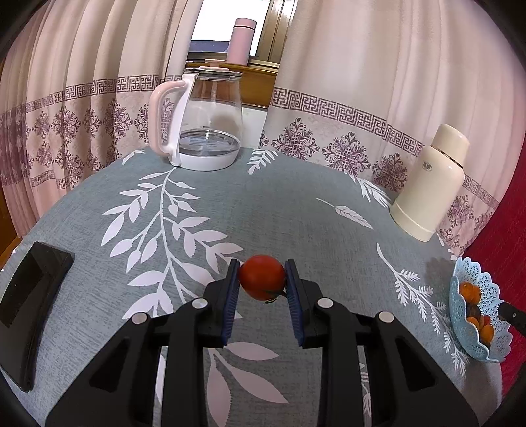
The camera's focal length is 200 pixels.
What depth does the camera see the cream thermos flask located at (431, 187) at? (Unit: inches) About 11.4 in.
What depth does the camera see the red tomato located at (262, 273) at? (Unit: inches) About 4.2 in.
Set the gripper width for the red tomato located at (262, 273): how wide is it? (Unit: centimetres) Maybe 2.5 cm.
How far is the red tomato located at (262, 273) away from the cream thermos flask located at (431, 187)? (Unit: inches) 15.4 in or so.
